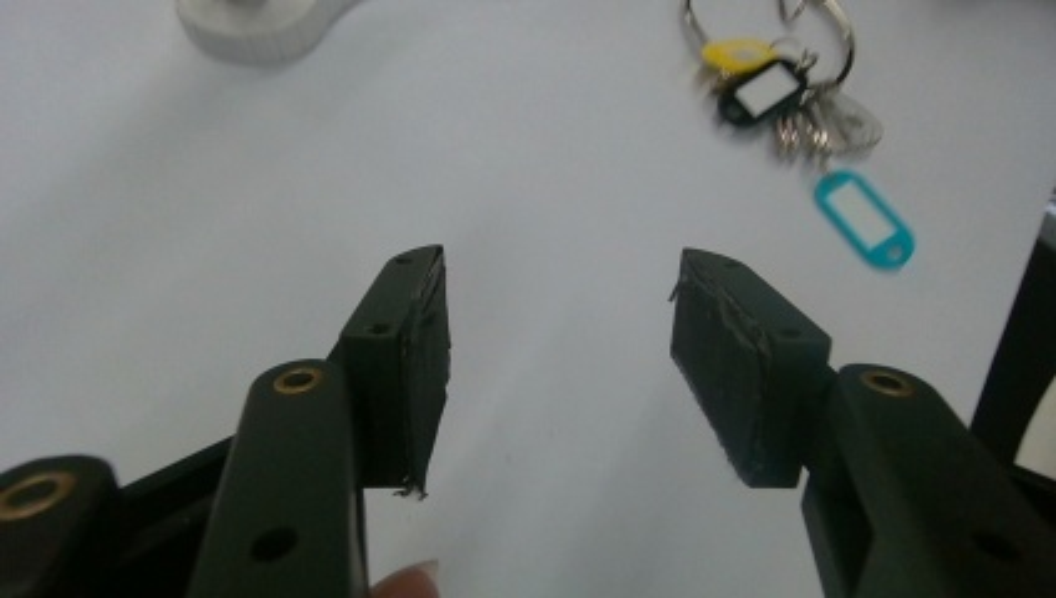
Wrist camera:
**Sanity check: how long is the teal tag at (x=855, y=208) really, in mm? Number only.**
48

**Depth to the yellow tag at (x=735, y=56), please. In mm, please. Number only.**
240

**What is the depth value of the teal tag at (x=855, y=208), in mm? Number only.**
228

